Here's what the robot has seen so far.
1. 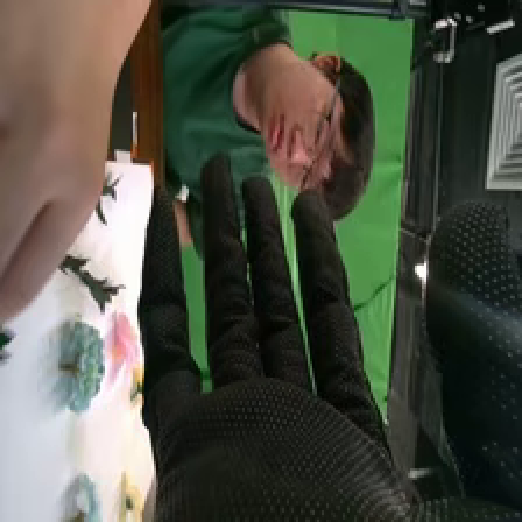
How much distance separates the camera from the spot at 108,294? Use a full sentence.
Measured from the camera, the spot at 108,294 is 285 millimetres away.
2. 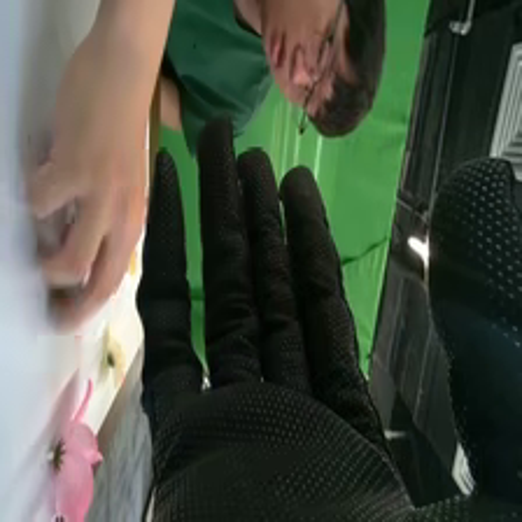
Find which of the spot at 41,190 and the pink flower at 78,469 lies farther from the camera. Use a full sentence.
Out of the spot at 41,190 and the pink flower at 78,469, the one further from the camera is the pink flower at 78,469.
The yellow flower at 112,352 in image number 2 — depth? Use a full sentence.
Looking through the camera, the yellow flower at 112,352 in image number 2 is about 333 millimetres away.
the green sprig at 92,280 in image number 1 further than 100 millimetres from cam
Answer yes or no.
Yes
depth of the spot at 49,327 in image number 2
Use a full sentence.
The spot at 49,327 in image number 2 appears at a camera distance of 230 millimetres.
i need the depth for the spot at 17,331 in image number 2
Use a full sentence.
Looking through the camera, the spot at 17,331 in image number 2 is about 198 millimetres away.
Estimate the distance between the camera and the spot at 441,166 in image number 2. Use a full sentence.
The depth of the spot at 441,166 in image number 2 is 2158 millimetres.
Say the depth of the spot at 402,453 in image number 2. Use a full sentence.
The picture puts the spot at 402,453 in image number 2 at a depth of 2514 millimetres.
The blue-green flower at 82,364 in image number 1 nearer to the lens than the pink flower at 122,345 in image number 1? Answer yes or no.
Yes
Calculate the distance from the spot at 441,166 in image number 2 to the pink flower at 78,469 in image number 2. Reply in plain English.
Straight-line distance, the spot at 441,166 in image number 2 to the pink flower at 78,469 in image number 2: 2582 millimetres.
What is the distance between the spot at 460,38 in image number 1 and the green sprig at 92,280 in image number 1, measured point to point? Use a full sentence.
The spot at 460,38 in image number 1 and the green sprig at 92,280 in image number 1 sit about 2536 millimetres from each other.
